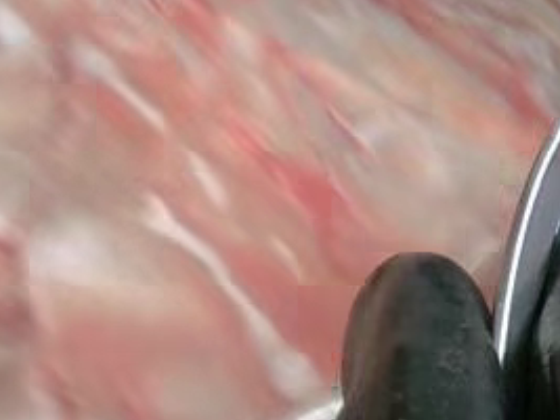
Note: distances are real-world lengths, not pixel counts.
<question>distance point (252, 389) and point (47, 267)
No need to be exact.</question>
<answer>About 6 cm</answer>
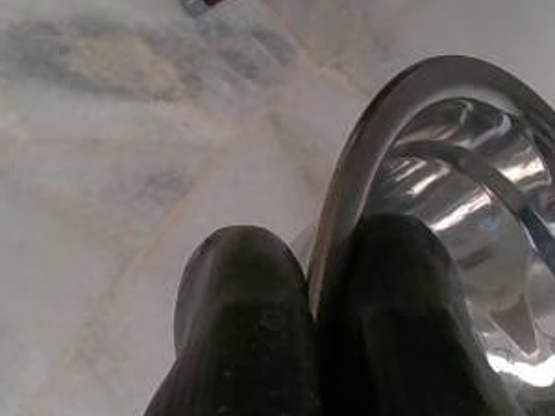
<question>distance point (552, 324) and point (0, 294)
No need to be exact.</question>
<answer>About 57 cm</answer>
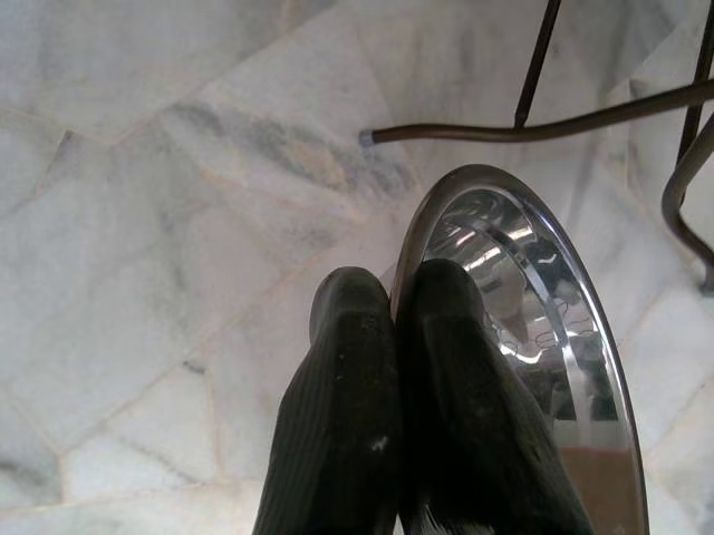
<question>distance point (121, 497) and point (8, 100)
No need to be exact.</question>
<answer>About 58 cm</answer>
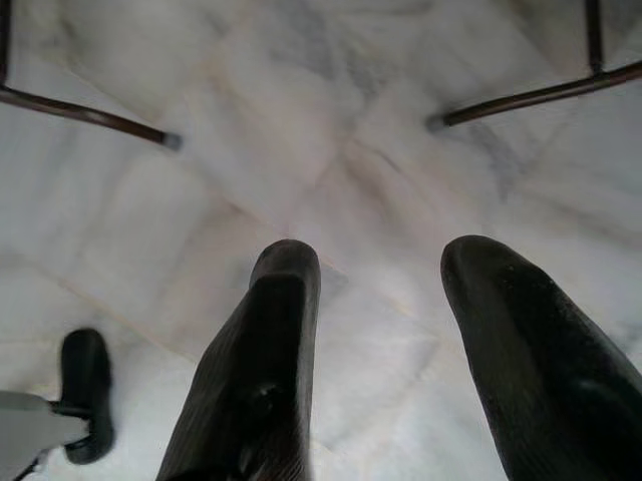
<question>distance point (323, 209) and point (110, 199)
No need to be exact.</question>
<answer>About 34 cm</answer>
